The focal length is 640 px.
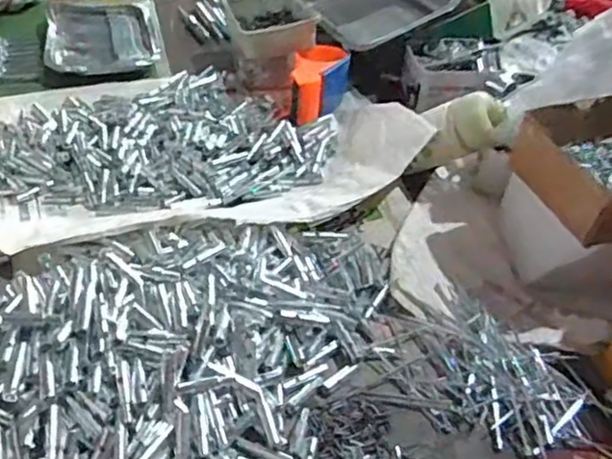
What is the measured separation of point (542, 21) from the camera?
3.731 ft

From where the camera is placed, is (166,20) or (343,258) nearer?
(343,258)

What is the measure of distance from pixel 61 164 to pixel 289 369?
42.5 cm

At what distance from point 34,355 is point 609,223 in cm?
54.9

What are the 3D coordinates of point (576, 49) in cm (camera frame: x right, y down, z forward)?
(28.9, -19.2, 76.3)

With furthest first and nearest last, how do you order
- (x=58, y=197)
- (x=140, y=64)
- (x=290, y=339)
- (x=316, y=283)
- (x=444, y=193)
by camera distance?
(x=140, y=64), (x=444, y=193), (x=58, y=197), (x=316, y=283), (x=290, y=339)

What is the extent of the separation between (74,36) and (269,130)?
1.682ft

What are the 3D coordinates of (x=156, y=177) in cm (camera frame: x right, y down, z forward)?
(-19.2, -6.5, 80.6)

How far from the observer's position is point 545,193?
692 mm

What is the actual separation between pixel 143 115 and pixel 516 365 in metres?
0.60

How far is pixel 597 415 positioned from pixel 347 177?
39.7 centimetres

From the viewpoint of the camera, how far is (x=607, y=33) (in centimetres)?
74.4

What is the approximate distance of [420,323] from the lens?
2.242ft

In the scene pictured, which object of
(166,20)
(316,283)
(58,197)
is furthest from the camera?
(166,20)

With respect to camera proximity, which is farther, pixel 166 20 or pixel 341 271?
pixel 166 20

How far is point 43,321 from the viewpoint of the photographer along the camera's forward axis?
1.691ft

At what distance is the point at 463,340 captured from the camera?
2.155 feet

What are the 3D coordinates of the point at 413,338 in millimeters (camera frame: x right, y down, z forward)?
(107, 112, 662)

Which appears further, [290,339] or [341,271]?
[341,271]

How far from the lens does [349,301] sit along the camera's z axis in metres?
0.69

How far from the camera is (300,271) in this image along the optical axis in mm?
696

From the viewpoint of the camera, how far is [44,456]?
46.1 cm

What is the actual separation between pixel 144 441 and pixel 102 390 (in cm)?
5.5
